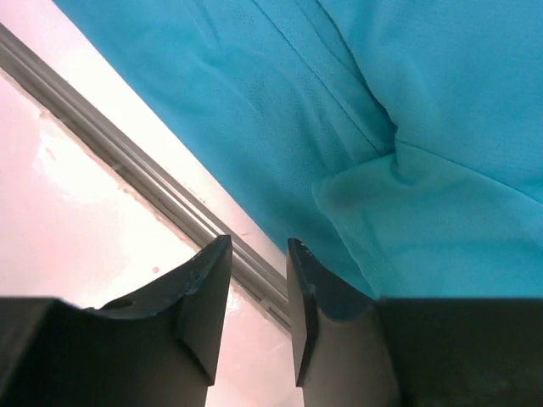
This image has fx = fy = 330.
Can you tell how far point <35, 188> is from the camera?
29.0 cm
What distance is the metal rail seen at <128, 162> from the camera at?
23.7 cm
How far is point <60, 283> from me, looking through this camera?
34.6 cm
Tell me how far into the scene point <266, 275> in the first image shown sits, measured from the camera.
23.4 cm
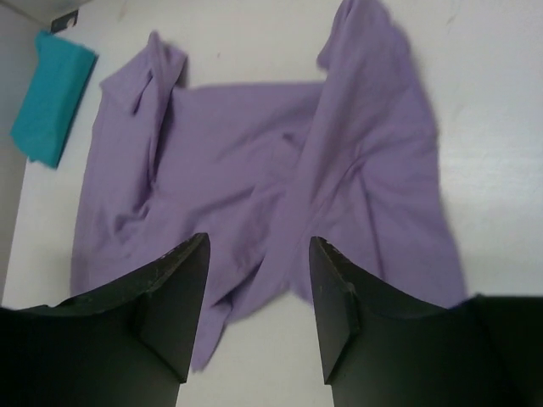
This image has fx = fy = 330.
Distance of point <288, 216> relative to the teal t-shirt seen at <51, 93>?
52.4 cm
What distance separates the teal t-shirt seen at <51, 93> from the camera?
58.8 cm
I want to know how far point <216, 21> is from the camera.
43.9 cm
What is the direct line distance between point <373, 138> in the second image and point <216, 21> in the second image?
28.2 cm
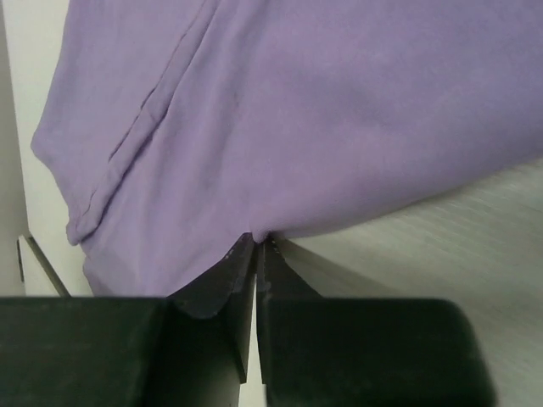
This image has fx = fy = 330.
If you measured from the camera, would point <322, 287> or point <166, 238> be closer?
Point <322, 287>
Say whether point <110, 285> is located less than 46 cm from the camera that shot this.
Yep
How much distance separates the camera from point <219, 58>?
14.8 cm
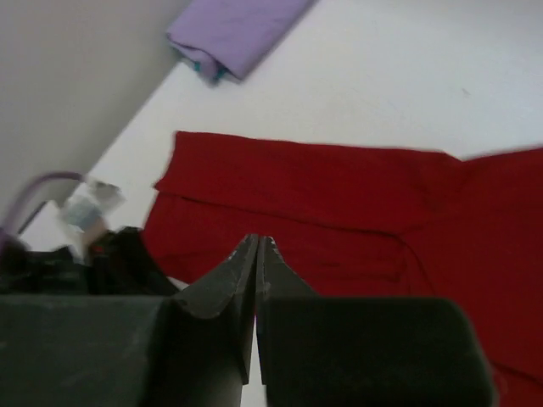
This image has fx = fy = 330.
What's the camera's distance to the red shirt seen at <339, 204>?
40.1 cm
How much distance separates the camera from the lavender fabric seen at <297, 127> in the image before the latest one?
12.9 cm
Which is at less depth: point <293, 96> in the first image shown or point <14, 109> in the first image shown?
Point <293, 96> in the first image shown
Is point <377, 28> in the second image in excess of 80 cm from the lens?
Nope
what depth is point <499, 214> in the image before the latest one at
8.9 cm
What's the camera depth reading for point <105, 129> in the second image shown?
54.4 cm
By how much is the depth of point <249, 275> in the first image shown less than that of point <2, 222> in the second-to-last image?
27.6 cm
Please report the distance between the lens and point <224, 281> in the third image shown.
9.2 cm
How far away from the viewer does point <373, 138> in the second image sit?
30.6 cm
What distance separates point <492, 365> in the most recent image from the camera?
29.5 cm
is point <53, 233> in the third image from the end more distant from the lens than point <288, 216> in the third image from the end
Yep
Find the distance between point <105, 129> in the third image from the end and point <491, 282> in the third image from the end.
56.2 cm
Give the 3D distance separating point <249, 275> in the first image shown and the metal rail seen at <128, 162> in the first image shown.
11.8 cm
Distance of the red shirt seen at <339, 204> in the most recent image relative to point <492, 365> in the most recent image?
21.4 cm
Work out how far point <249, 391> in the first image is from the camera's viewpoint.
29.8 cm
